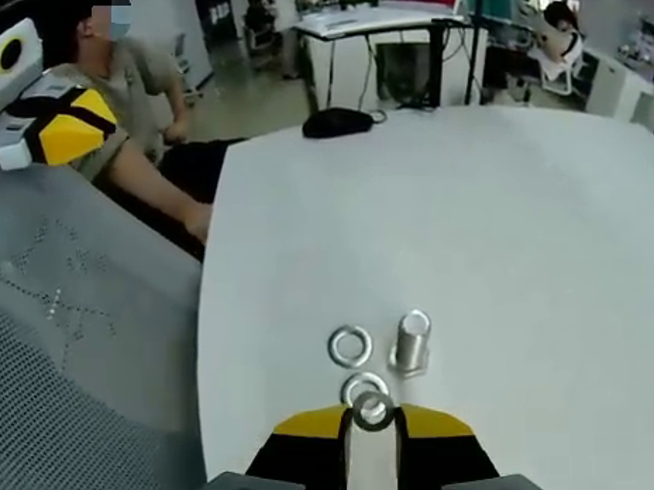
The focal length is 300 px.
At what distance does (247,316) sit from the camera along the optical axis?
259mm

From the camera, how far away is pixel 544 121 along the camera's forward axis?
0.449 m

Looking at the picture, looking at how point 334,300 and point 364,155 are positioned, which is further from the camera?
point 364,155

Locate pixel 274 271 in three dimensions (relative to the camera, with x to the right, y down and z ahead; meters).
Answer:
(-0.052, 0.025, 0.289)

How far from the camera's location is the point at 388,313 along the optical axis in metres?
0.238

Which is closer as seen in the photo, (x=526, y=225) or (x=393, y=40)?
(x=526, y=225)

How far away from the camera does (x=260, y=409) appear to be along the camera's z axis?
0.657ft

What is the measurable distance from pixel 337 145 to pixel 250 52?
4430mm

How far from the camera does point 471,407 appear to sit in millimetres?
173

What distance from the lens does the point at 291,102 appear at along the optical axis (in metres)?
2.678

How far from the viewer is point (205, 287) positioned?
29.0 cm

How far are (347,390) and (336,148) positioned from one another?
337 mm

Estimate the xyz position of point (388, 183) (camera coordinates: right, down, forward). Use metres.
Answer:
(0.073, -0.075, 0.351)

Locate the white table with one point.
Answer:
(567, 262)

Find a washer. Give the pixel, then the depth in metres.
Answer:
(371, 410), 0.120 metres

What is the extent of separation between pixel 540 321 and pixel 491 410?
0.094m

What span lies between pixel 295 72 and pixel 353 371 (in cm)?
366.3

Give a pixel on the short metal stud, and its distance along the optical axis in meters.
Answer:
(412, 342), 0.161 meters

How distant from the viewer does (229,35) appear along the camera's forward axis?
144.16 inches

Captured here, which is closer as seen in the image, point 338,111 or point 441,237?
point 441,237
